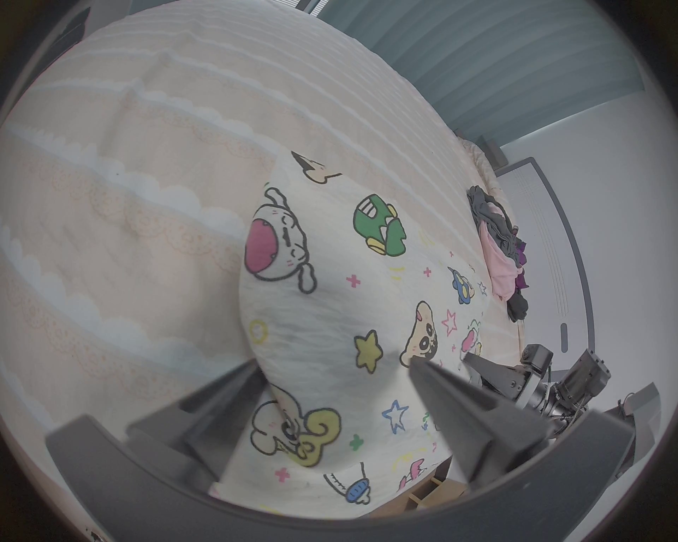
The depth of the spot at <362, 223> is 11.1 cm.
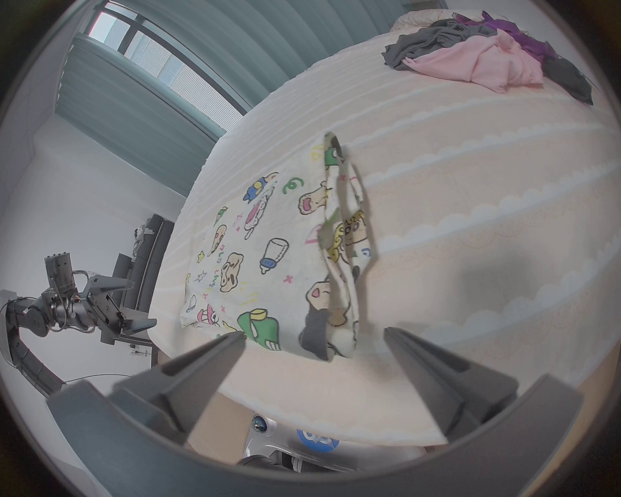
The depth of the spot at <277, 298> is 12.6 cm.
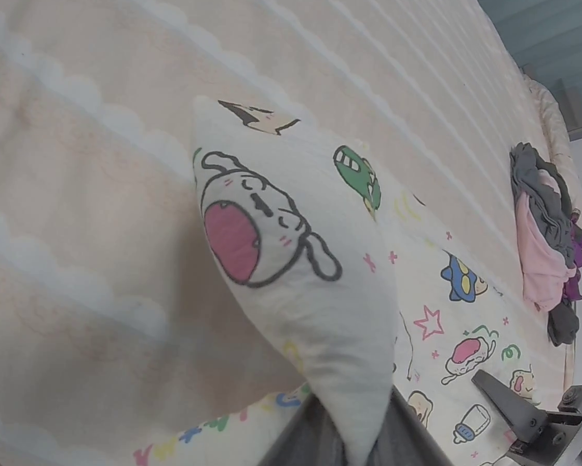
The depth of the spot at <300, 59> is 19.0 cm.
